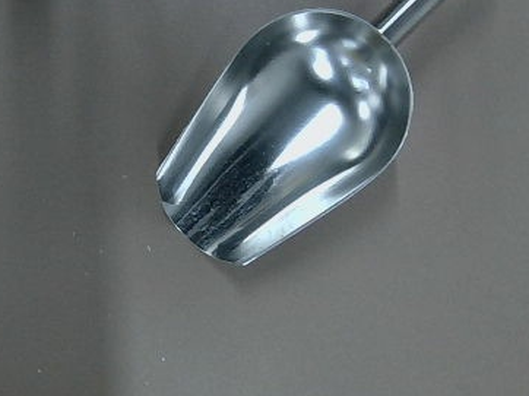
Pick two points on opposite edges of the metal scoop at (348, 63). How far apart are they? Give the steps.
True size ≈ 8.0 cm
Endpoints: (293, 13), (409, 117)
Apparent size = sqrt((409 - 293)^2 + (117 - 13)^2) = 156 px
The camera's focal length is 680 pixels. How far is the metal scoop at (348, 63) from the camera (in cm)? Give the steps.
Distance = focal length * true size / apparent size = 680 * 8.0 / 156 = 34.9 cm
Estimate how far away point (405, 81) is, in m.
0.338
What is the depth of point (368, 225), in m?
0.383
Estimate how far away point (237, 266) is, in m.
0.383
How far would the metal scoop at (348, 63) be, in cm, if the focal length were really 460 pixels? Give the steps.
Distance = focal length * true size / apparent size = 460 * 8.0 / 156 = 23.6 cm
